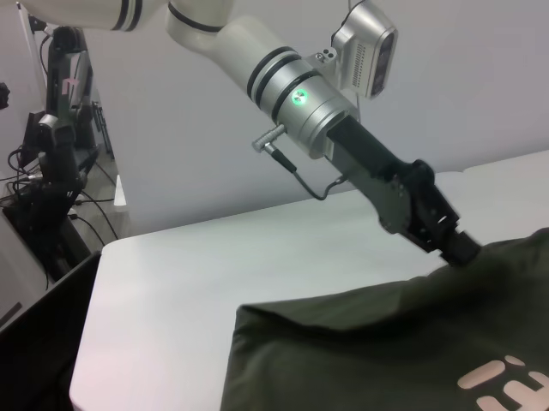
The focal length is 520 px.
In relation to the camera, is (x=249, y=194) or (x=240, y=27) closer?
(x=240, y=27)

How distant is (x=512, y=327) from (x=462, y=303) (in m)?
0.05

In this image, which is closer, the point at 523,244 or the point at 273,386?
the point at 273,386

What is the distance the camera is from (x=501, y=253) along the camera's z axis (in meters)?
0.57

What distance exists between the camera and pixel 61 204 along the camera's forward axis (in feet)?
5.28

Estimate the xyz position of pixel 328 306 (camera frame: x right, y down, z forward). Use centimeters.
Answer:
(4.8, 9.8, 51.5)

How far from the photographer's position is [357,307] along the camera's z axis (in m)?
0.50

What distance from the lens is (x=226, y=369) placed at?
1.482 feet

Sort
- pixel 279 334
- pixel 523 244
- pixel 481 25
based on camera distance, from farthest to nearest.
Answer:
pixel 481 25
pixel 523 244
pixel 279 334

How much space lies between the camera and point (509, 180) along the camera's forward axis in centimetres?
80.8

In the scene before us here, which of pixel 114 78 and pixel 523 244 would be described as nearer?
pixel 523 244

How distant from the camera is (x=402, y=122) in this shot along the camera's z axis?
0.88 m

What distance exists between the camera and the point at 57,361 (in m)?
0.68

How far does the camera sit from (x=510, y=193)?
747mm

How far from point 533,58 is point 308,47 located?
392 mm

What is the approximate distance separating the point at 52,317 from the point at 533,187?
0.68 metres

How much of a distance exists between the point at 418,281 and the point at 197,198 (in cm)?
43.0

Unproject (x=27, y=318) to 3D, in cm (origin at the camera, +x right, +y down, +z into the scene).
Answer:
(-29.5, 13.1, 61.3)

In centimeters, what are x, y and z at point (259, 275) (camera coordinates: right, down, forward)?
(-2.4, 8.1, 61.9)

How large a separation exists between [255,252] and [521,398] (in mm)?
393

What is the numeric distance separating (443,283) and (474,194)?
29.5cm

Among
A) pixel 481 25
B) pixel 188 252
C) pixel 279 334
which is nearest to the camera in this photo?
pixel 279 334

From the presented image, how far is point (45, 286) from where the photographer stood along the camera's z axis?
165.9 cm
